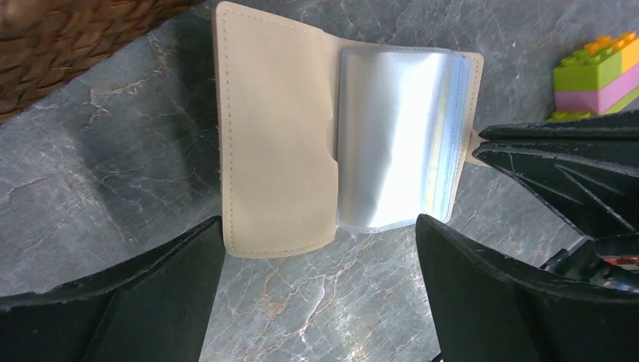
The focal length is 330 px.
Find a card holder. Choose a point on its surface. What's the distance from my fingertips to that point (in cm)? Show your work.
Where the fingertips would meet: pixel (320, 222), depth ≈ 14.9 cm
Card holder: pixel (276, 53), depth ≈ 13.2 cm
Forward = object depth - fingertip depth = 13.2 - 14.9 = -1.7 cm
Right of the fingertips ≈ -1.8 cm
Down from the fingertips ≈ -7.1 cm
Distance = √(forward² + right² + down²) = √((-1.7)² + (-1.8)² + (-7.1)²) = 7.5 cm
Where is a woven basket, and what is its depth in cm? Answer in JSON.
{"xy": [60, 34], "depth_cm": 8.0}
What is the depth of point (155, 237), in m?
0.15
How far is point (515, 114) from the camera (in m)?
0.25
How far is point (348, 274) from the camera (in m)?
0.21
